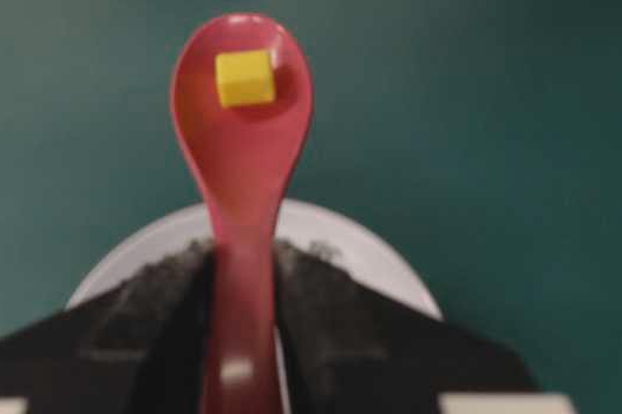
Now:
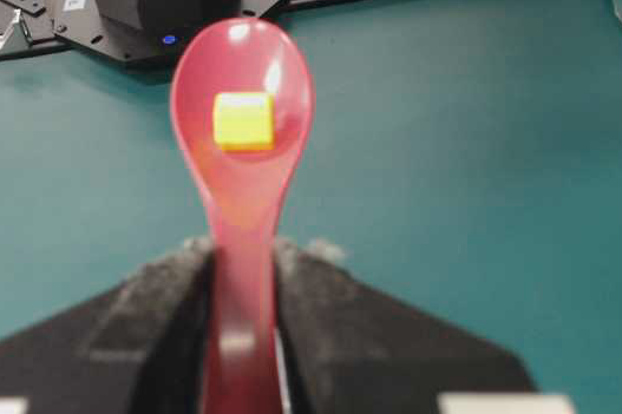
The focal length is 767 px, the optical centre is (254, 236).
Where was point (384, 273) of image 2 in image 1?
[391, 145]
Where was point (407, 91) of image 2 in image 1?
out of view
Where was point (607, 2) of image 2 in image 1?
out of view
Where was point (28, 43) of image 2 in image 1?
out of view
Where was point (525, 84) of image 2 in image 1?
out of view
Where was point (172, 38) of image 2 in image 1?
out of view
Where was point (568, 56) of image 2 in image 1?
out of view
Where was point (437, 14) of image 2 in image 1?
out of view
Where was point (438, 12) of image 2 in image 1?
out of view
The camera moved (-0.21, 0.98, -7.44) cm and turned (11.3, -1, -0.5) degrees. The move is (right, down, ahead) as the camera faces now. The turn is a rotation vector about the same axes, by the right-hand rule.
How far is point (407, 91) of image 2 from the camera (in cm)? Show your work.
Same point in image 1: out of view, so can't triangulate
Estimated depth ≈ 57.9 cm
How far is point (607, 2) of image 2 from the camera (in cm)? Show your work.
Same point in image 1: out of view, so can't triangulate
Estimated depth ≈ 62.7 cm
